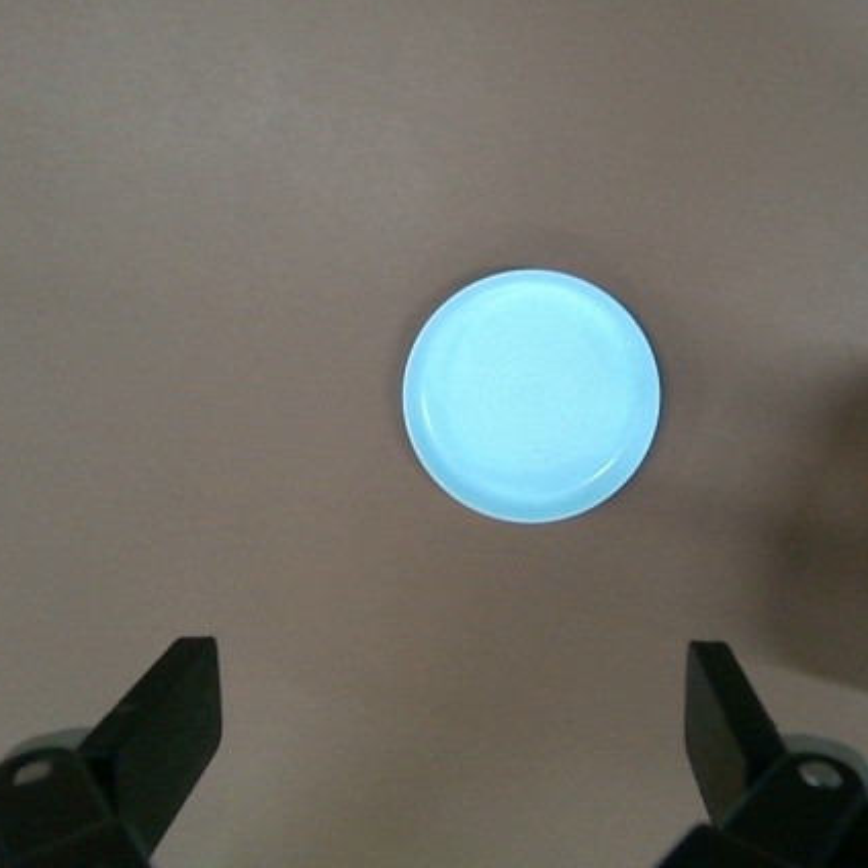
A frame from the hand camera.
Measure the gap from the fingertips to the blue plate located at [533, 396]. 42.9 centimeters
